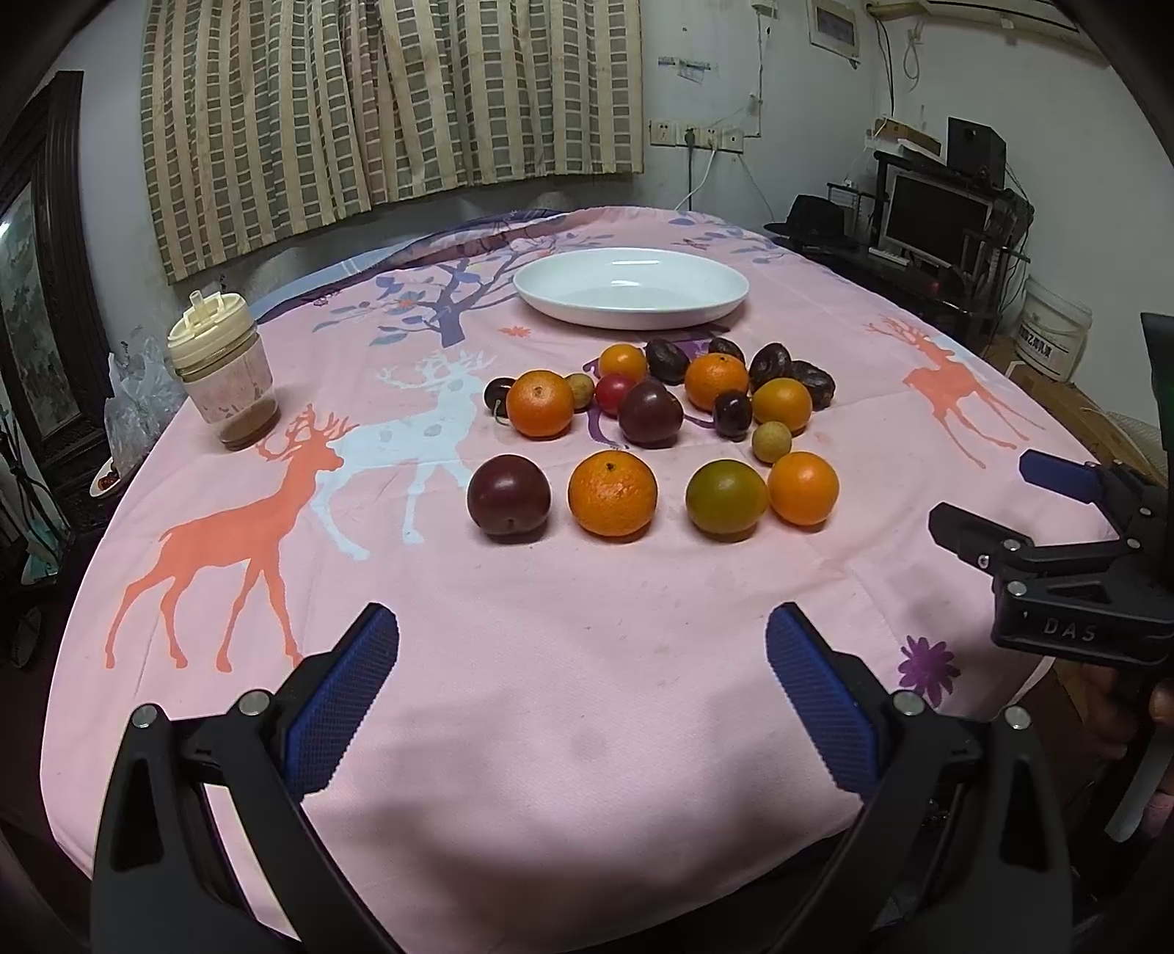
Toward the fruits, the empty white plate seen at (x=632, y=288) must move in the image in this vertical direction: down.
In the photo, the lidded jar appears, relative to the empty white plate seen at (x=632, y=288), more to the left.
In terms of distance from the viewer, the empty white plate seen at (x=632, y=288) is, compared with the lidded jar, farther.
Left/right direction to push the fruits to the lidded jar: left.
the fruits is the destination; in depth from the camera, the empty white plate seen at (x=632, y=288) goes closer
